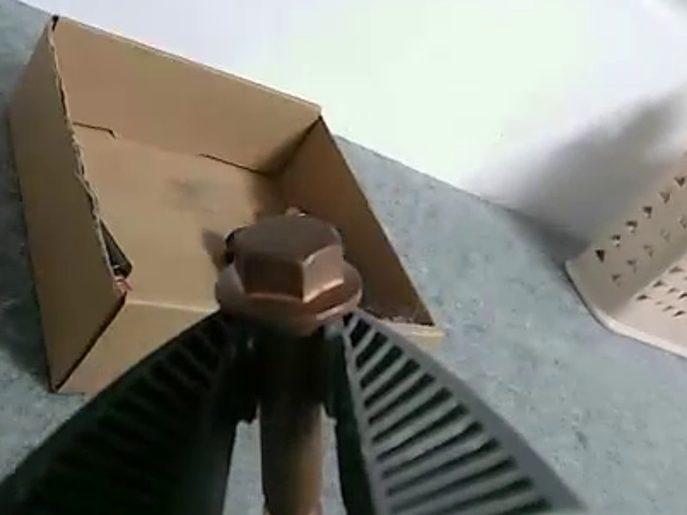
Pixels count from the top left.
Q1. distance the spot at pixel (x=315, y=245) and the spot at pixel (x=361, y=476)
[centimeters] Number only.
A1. 3.3

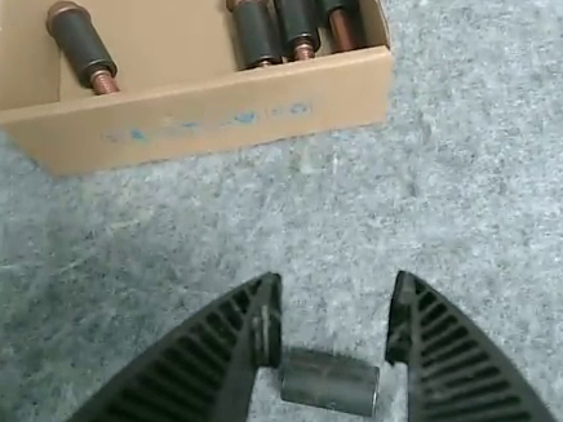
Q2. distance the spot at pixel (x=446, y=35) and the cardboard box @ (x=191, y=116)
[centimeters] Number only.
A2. 13.1

